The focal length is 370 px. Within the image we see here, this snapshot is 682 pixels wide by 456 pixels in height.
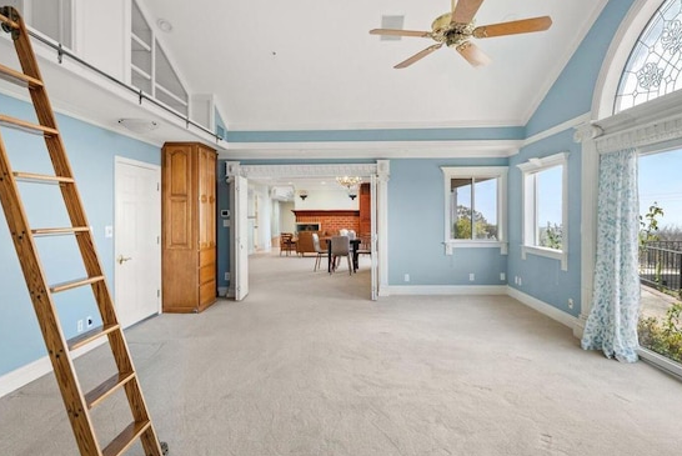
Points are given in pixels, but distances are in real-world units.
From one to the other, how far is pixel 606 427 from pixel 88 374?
4065 mm

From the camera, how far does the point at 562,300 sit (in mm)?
4566

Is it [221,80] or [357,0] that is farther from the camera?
[221,80]

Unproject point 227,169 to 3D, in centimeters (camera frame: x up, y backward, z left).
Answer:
(99, -626, 190)

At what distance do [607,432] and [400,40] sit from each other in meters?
4.29

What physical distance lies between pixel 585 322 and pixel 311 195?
11846 mm

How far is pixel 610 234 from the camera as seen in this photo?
3512mm

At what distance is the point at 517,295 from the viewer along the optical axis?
5751 millimetres

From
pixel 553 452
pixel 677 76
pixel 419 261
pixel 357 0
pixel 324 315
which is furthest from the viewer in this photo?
pixel 419 261

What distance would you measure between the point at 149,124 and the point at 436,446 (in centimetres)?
406

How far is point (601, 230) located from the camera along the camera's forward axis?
3.61 meters

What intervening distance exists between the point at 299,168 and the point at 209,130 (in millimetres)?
1610

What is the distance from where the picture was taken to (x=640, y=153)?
3370 millimetres

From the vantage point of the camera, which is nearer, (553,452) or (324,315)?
(553,452)

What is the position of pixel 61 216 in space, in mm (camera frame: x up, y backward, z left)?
(108, -3549, 2639)

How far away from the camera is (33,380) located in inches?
124

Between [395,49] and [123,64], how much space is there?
119 inches

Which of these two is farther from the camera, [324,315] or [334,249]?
[334,249]

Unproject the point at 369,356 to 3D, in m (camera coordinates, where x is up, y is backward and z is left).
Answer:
(-1.26, -3.61, -0.28)

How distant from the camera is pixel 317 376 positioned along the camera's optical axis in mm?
3166

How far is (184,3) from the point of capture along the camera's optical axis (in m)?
4.12

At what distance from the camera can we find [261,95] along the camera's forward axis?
542 centimetres

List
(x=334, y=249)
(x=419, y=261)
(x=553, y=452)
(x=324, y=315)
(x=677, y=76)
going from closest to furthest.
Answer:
1. (x=553, y=452)
2. (x=677, y=76)
3. (x=324, y=315)
4. (x=419, y=261)
5. (x=334, y=249)
